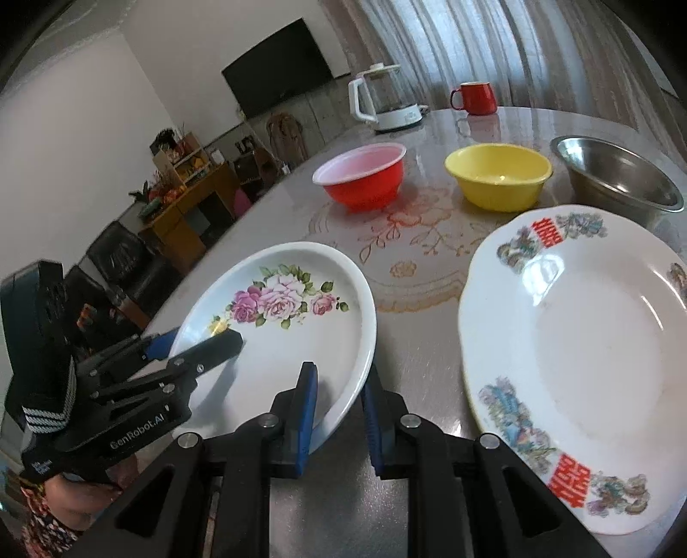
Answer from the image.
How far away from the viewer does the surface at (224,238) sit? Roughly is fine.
about 43 cm
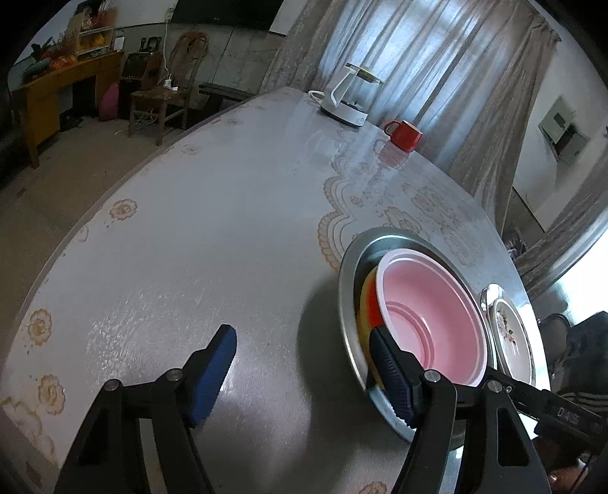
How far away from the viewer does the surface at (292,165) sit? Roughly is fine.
about 28 cm
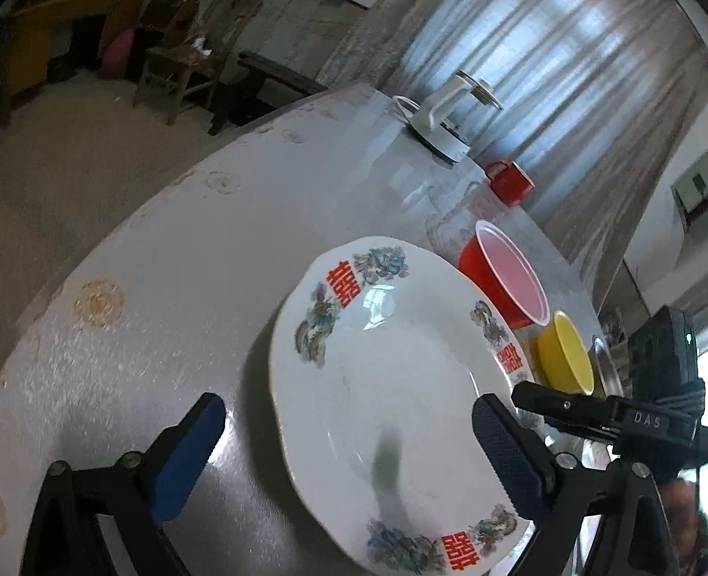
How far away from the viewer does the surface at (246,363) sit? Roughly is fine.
about 13 cm
